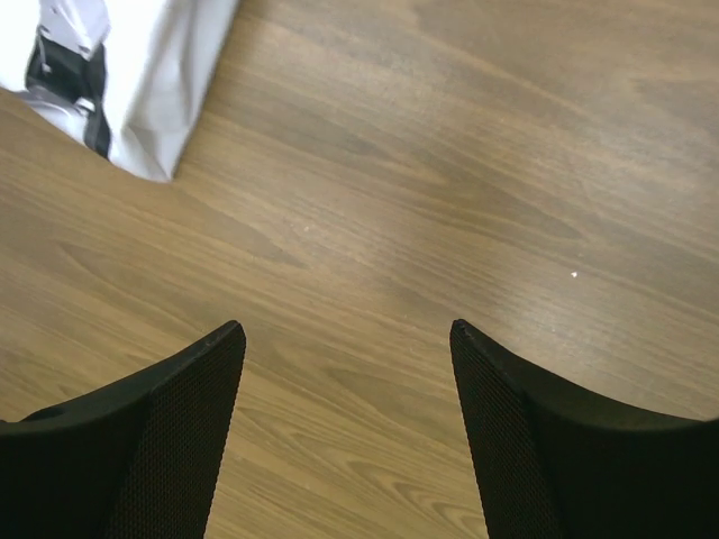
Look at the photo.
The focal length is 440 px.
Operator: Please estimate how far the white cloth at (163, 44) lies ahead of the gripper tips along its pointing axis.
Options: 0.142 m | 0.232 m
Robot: 0.142 m
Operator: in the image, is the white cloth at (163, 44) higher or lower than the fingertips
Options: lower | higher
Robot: higher
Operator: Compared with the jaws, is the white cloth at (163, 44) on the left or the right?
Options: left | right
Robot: left
